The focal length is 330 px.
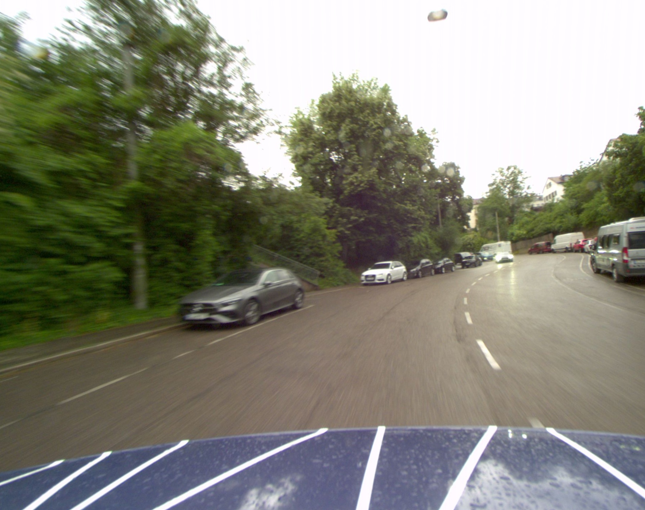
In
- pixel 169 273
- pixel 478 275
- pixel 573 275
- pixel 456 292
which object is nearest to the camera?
pixel 169 273

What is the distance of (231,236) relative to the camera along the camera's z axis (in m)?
14.9

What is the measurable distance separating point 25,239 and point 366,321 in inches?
307

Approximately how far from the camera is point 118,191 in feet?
37.3

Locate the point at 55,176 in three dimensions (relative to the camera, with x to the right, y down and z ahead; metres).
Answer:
(-6.55, -1.96, 9.84)

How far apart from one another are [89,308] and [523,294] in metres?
13.7

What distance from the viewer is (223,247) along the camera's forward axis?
14.0 meters

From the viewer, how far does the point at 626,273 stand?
34.1 ft

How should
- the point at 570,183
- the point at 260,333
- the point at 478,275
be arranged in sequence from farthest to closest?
the point at 570,183, the point at 478,275, the point at 260,333

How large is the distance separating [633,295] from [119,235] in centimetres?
1587

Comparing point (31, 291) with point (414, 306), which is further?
point (414, 306)

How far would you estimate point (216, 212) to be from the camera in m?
12.1

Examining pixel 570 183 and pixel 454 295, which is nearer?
pixel 454 295

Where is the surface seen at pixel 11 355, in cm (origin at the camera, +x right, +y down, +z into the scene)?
(-587, 198, 763)

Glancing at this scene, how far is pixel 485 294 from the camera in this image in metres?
12.0

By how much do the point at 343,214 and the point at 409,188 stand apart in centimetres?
669

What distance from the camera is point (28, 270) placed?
8763 millimetres

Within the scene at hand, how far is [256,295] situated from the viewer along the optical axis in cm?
909

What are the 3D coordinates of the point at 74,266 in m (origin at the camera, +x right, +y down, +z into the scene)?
(-5.74, 0.28, 9.15)

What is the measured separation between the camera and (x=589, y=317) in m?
7.08

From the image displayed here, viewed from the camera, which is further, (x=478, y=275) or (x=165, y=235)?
(x=478, y=275)

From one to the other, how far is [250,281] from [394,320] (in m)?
4.80

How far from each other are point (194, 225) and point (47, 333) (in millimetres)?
6651
